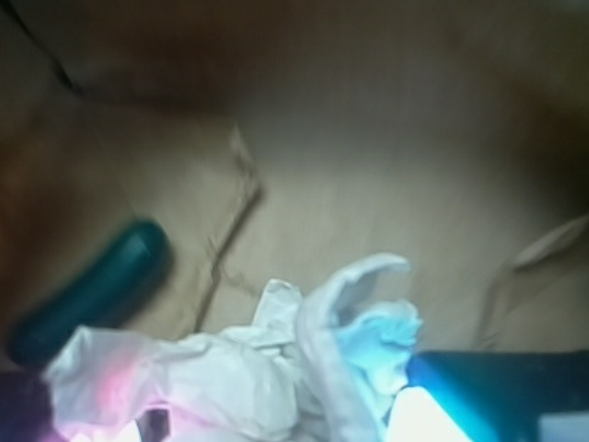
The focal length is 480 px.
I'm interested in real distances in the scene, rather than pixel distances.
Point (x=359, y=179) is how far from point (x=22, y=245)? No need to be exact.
14 centimetres or so.
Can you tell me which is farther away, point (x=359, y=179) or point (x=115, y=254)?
Point (x=359, y=179), I'd say.
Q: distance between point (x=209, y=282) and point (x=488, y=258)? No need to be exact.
About 10 centimetres, straight-line.
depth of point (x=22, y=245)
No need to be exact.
The depth is 18 centimetres.
